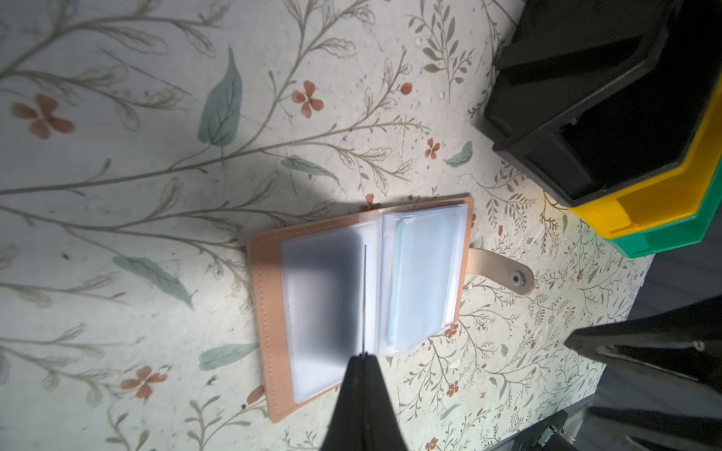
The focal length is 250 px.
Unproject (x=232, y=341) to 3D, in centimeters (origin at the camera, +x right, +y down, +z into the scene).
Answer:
(-6.5, 5.5, 12.8)

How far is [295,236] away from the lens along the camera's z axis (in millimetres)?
123

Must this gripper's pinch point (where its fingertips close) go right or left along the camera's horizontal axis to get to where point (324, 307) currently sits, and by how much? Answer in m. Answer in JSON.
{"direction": "left", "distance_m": 0.020}

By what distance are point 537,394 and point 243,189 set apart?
50.3 centimetres

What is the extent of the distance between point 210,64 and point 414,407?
0.890ft

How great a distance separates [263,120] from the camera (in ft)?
0.359

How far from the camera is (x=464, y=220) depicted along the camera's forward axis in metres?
0.183

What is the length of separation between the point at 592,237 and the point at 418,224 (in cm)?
32.8

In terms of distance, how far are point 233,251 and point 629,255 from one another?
18.28 inches

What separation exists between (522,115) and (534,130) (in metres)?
0.022

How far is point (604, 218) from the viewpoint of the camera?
24.2 centimetres

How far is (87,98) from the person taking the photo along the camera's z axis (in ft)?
0.271

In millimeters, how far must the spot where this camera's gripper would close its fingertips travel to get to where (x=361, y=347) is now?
75

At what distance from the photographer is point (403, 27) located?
0.130 meters

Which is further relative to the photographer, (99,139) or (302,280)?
(302,280)

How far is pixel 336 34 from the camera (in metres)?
0.115

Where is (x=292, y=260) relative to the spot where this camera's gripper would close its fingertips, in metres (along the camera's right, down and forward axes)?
(-0.034, -0.034, 0.029)

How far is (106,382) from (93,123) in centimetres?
9.8

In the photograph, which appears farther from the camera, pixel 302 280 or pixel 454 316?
pixel 454 316

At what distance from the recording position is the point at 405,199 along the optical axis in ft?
0.524

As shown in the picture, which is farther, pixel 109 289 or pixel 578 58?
pixel 578 58

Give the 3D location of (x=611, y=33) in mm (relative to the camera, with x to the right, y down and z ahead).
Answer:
(116, -83, 117)

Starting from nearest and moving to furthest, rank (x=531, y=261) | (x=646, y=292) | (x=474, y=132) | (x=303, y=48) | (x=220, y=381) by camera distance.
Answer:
(x=303, y=48) → (x=220, y=381) → (x=474, y=132) → (x=531, y=261) → (x=646, y=292)

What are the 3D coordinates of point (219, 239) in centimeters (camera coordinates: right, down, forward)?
(-6.3, 0.6, 11.3)

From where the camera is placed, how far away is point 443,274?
185 mm

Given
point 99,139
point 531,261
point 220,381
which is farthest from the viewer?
point 531,261

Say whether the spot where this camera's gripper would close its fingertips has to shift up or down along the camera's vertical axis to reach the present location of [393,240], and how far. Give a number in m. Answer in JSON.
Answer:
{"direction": "up", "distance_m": 0.042}
